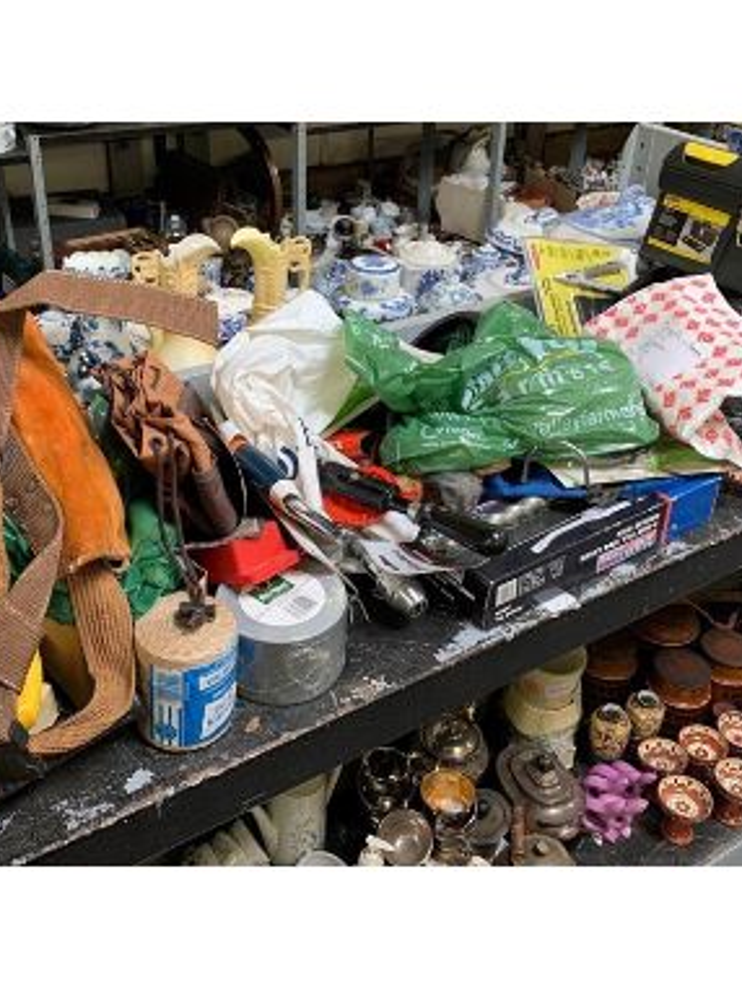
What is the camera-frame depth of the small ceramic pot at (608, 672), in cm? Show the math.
Edges: (631, 636), (585, 710)
Real size across the view ≈ 15.0 cm
Apparent size = √((631 − 585)² + (710 − 636)²) = 87 px
Focal length ≈ 1000 px
Depth = focal length × real size / apparent size = 1000 × 15.0 / 87 = 172.4 cm
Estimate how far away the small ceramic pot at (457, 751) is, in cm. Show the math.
Edges: (417, 747), (488, 747)
Real size across the view ≈ 10.7 cm
Apparent size = 488 − 417 = 71 px
Depth = focal length × real size / apparent size = 1000 × 10.7 / 71 = 150.7 cm
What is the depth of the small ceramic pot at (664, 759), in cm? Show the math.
Edges: (635, 756), (687, 756)
Real size across the view ≈ 8.6 cm
Apparent size = 687 − 635 = 52 px
Depth = focal length × real size / apparent size = 1000 × 8.6 / 52 = 165.4 cm
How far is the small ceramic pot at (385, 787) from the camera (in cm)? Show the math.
Edges: (376, 748), (376, 829)
Real size across the view ≈ 11.6 cm
Apparent size = 829 − 748 = 81 px
Depth = focal length × real size / apparent size = 1000 × 11.6 / 81 = 143.2 cm
